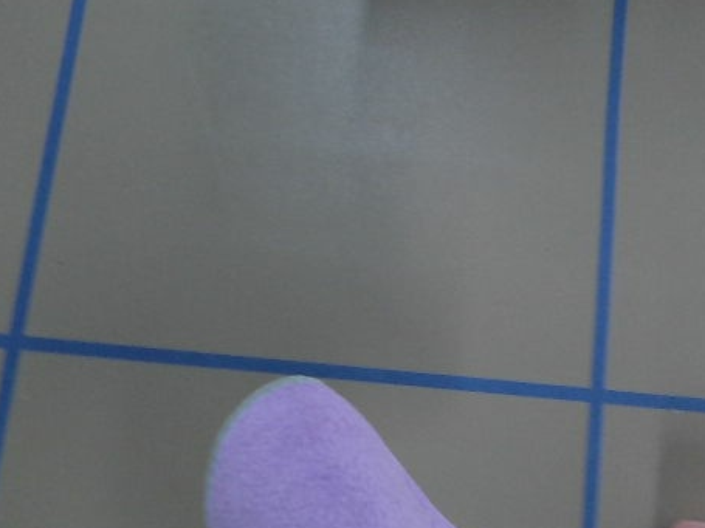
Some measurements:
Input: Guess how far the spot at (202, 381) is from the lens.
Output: 489 millimeters
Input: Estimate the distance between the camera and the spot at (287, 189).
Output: 518 millimeters
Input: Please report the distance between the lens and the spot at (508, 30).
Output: 551 millimeters
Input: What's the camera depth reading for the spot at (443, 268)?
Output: 512 millimeters
